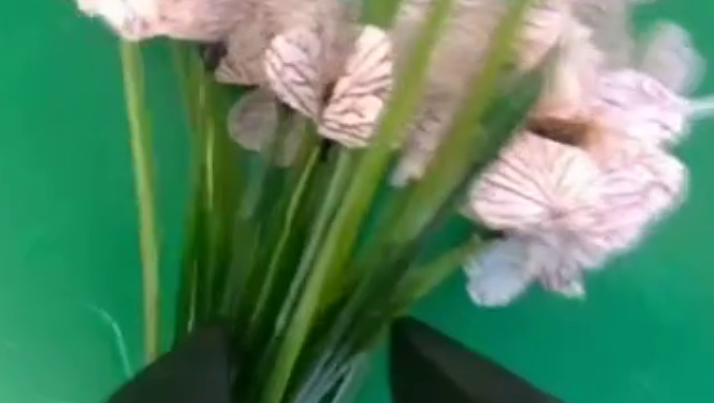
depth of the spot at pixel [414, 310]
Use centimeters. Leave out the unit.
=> 11.5
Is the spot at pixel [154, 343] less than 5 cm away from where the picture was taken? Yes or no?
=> no
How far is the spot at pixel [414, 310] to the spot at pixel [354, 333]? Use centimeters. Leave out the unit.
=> 2.0
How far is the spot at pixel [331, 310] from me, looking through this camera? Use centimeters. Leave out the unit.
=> 9.7
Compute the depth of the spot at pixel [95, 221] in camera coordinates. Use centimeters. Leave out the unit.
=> 12.0
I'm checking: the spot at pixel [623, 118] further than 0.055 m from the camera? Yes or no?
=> yes
